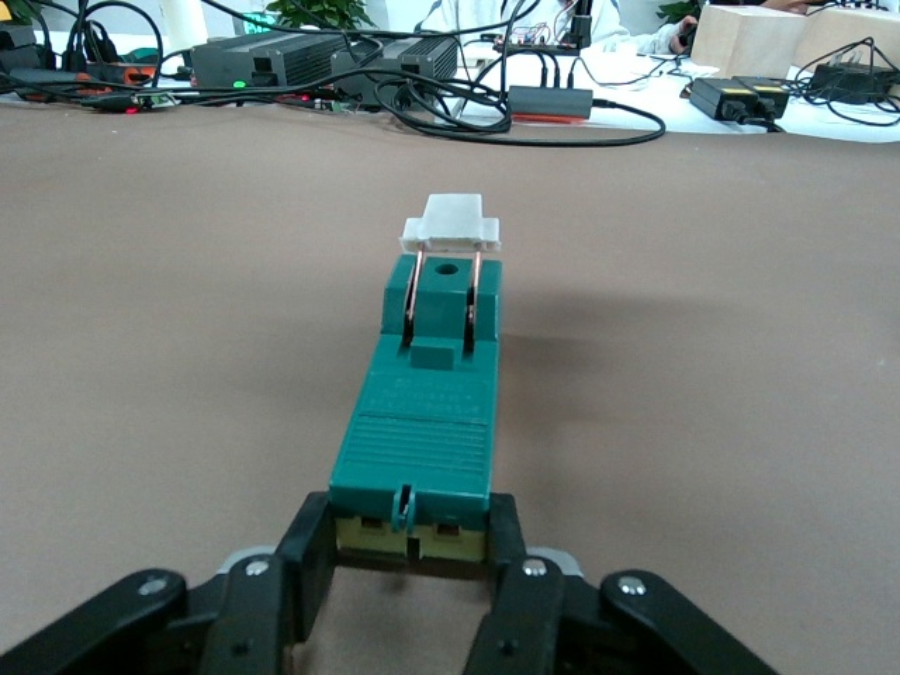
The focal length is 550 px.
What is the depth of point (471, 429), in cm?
16.0
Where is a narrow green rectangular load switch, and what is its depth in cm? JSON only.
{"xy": [411, 478], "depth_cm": 14.5}
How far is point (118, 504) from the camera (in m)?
0.17
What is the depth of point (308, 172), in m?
0.44
